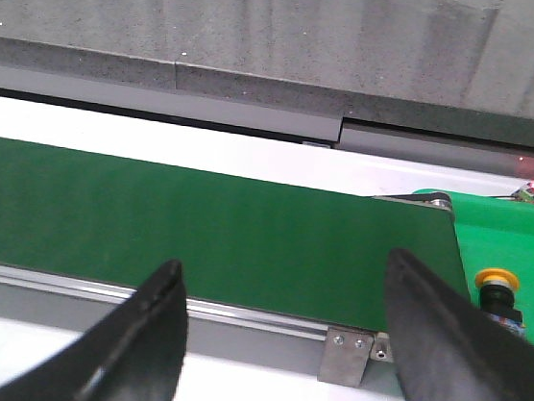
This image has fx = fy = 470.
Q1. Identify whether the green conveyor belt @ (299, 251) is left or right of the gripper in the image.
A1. right

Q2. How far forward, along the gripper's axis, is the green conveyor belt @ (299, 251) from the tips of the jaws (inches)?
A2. 9.7 inches

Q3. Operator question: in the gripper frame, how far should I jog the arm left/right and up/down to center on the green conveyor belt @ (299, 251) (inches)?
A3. 0.4 inches right, 5.5 inches down

